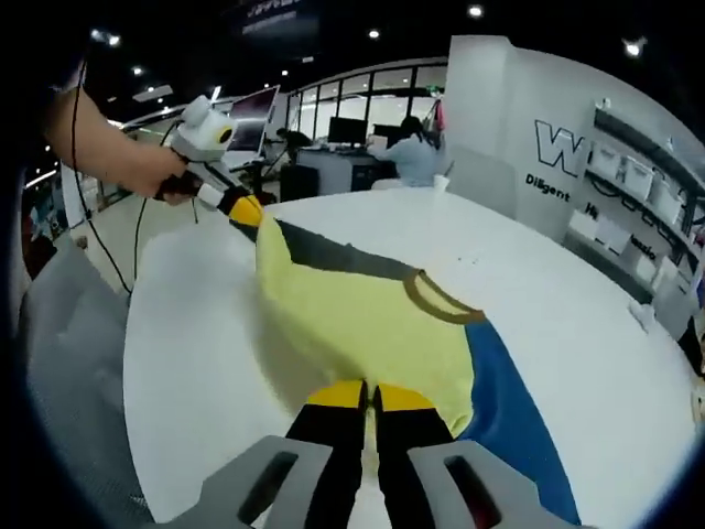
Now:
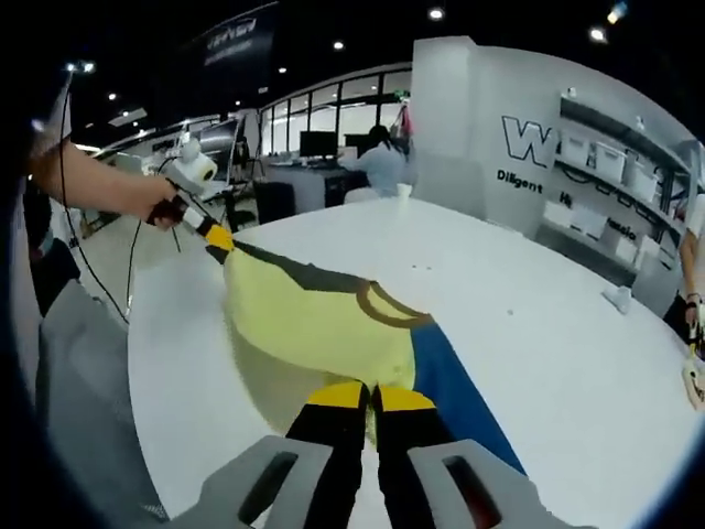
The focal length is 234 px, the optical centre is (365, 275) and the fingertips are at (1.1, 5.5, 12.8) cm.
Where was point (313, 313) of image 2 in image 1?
[356, 298]
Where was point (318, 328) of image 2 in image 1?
[364, 317]
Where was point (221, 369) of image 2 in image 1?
[238, 353]
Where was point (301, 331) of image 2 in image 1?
[344, 318]
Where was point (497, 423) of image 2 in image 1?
[551, 438]
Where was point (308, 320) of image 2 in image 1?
[353, 306]
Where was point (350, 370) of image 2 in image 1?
[400, 365]
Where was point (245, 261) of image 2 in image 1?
[277, 237]
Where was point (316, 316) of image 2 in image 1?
[361, 303]
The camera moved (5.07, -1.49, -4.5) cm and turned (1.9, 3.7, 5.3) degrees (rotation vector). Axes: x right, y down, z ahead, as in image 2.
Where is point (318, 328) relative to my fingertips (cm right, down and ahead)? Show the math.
Match in image 1: (364, 317)
Lens distortion: small
With the camera's turn undone = (364, 317) rotated by (-1.9, -3.7, -5.3) degrees = (353, 326)
Shift in x = 353 - 318 = 35 px
Pixels from centre = 353 - 365 = -12 px
Depth = (focal length * move right - pixels from centre * move ahead) / shift = (234 * 5.07 - (-12) * (-4.5)) / 35 = (1186.38 - 54) / 35 = 1132.38 / 35 = 32.4 cm
Right of the camera ~ -6.8 cm
Down from the camera ~ 7.7 cm
From the fingertips = (right, down, depth) - fingertips = (-6.8, 7.7, 32.4) - (1.1, 5.5, 12.8) = (-7.9, 2.2, 19.6) cm
Would the fingertips close on that exact spot? no
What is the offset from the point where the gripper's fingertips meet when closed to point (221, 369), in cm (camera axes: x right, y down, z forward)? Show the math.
Match in image 1: (238, 353)
Lens distortion: too large to triangulate
Estimated depth ~ 24.6 cm
Right of the camera ~ -18.9 cm
Down from the camera ~ 12.3 cm
From the fingertips = (right, down, depth) - fingertips = (-18.9, 12.3, 24.6) - (1.1, 5.5, 12.8) = (-20.0, 6.8, 11.8) cm
Would the fingertips close on that exact spot? no
